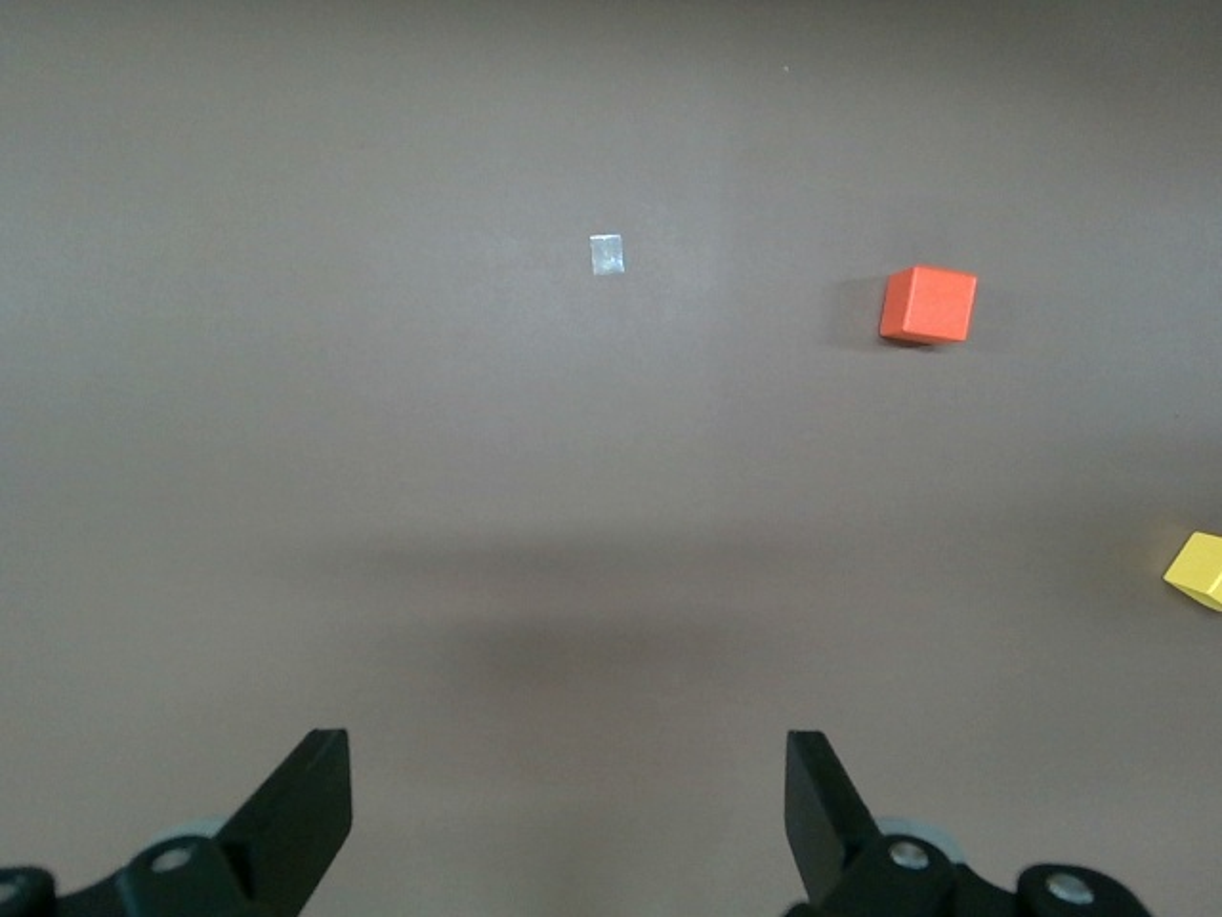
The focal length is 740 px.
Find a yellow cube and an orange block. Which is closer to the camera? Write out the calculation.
Yellow cube: at (1194, 572), depth ~ 60.6 cm
Orange block: at (927, 306), depth ~ 54.3 cm
Depths: 54.3 < 60.6
Answer: orange block
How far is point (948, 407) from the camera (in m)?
0.604
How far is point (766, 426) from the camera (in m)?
0.599
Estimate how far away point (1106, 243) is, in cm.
59.1
